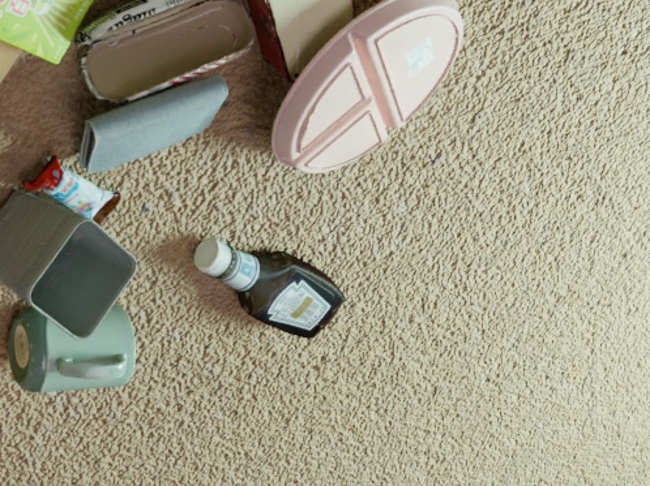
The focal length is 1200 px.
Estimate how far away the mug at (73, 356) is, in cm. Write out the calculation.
Opposite edges: (7, 348), (135, 348)
True span: about 12.5 cm
Apparent span = 135 - 7 = 128 px
Distance from the camera = focal length * true span / apparent span = 1200 * 12.5 / 128 = 117.2 cm
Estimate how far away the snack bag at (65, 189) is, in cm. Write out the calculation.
Opposite edges: (38, 171), (109, 213)
True span: about 7.7 cm
Apparent span = sqrt((109 - 38)^2 + (213 - 171)^2) = 82 px
Distance from the camera = focal length * true span / apparent span = 1200 * 7.7 / 82 = 112.7 cm
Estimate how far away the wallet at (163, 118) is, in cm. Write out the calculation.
Opposite edges: (80, 151), (227, 96)
True span: about 14.3 cm
Apparent span = sqrt((227 - 80)^2 + (151 - 96)^2) = 157 px
Distance from the camera = focal length * true span / apparent span = 1200 * 14.3 / 157 = 109.3 cm
